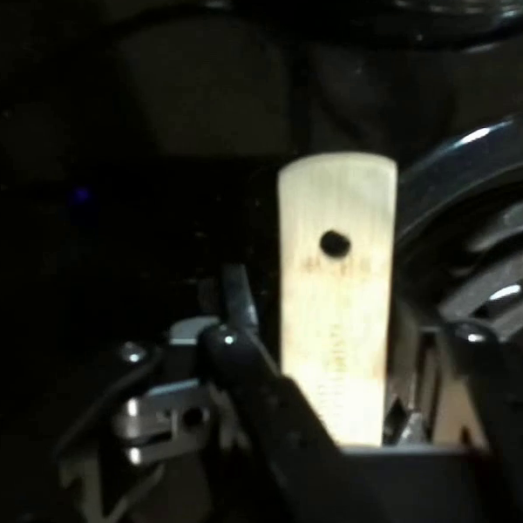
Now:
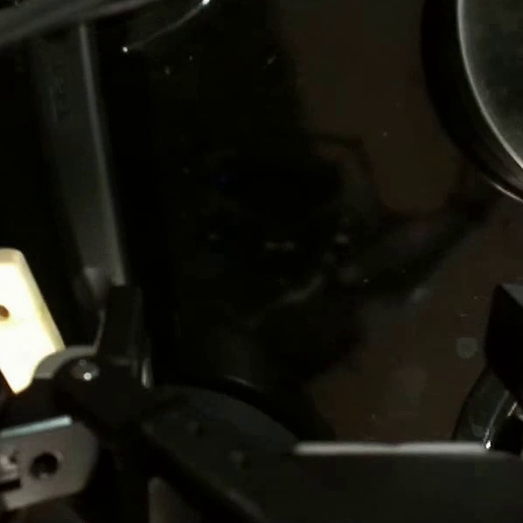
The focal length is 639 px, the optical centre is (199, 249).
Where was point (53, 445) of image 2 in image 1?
on the gripper
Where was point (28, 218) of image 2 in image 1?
out of view
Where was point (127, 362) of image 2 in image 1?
on the gripper
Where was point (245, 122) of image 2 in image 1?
out of view
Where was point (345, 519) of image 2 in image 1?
on the gripper
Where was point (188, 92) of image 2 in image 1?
out of view
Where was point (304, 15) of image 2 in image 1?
out of view
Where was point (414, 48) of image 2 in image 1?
out of view
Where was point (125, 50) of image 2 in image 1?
out of view
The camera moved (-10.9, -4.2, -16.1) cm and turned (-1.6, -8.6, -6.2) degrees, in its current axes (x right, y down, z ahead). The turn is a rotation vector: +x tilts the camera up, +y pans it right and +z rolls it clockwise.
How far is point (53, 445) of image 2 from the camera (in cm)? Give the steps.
Match in image 1: it moves with the camera, so can't triangulate
Depth ~ 11.2 cm
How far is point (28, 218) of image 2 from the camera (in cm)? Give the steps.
Match in image 1: out of view, so can't triangulate
Depth ~ 34.8 cm
